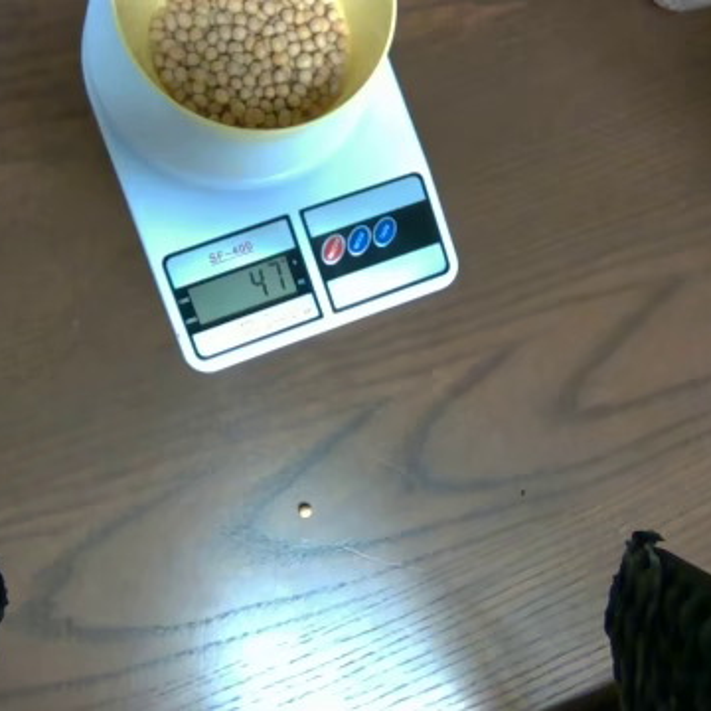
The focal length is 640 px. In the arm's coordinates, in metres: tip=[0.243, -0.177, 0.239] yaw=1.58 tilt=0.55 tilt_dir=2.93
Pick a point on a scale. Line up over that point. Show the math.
Scale: at (295, 236)
Spot straight below the gripper: (247, 454)
Offset right in the image: about 0.022 m
Offset up in the image: about 0.113 m
Image right, in the arm's axes = (cos(yaw), sin(yaw)) = (cos(1.58), sin(1.58)) = (-0.009, 1.000)
Image up, in the arm's axes = (-sin(yaw), cos(yaw)) = (-1.000, -0.009)
Move = offset right * image right + offset up * image up = 0.022 * (-0.009, 1.000) + 0.113 * (-1.000, -0.009) = (-0.113, 0.021) m
New position = tip + move = (0.243, -0.177) + (-0.113, 0.021) = (0.130, -0.156) m
Distance to move = sqrt((-0.113)^2 + 0.021^2) = 0.115 m
Lined up already (within 0.02 m)? 0.115 >= 0.02, so no
